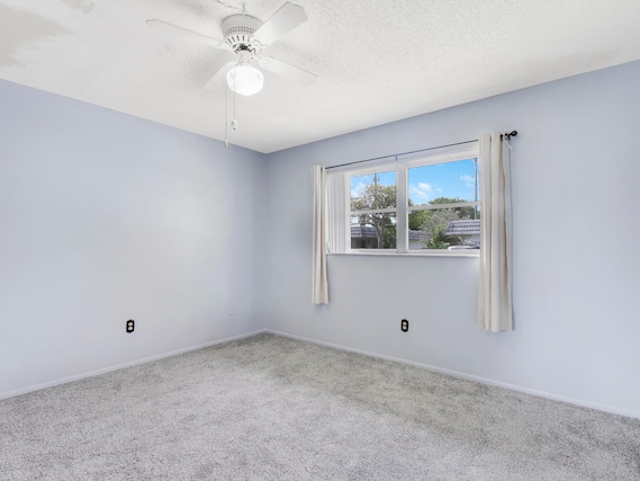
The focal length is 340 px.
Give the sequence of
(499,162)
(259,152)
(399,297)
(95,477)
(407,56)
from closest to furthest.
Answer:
(95,477), (407,56), (499,162), (399,297), (259,152)

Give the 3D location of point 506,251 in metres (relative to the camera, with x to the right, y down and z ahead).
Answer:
(1.49, 0.09, 2.80)

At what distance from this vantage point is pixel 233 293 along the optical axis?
429 cm

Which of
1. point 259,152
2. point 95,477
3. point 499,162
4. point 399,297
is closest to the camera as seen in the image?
point 95,477

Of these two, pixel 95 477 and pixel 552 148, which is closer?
pixel 95 477

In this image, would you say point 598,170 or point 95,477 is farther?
point 598,170

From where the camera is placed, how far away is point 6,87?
260 cm

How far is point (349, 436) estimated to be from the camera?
7.01ft

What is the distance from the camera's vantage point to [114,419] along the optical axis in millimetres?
2285

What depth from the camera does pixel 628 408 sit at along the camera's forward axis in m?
2.39

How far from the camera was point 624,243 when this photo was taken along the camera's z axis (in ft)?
7.89

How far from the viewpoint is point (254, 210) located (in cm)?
458

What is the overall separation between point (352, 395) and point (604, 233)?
2.17 m

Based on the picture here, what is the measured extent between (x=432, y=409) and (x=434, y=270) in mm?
1236

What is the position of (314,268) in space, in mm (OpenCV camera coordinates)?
(-70, 328, 4015)

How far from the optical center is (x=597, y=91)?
252 centimetres

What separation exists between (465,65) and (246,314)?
11.7ft

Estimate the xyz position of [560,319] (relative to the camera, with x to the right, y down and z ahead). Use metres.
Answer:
(1.80, 0.59, 2.63)

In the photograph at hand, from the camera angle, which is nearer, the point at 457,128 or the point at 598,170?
the point at 598,170

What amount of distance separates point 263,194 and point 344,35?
2.85 metres

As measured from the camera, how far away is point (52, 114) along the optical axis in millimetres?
2830

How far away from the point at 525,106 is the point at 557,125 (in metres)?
0.29

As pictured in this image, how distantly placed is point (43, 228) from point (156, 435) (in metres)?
1.94
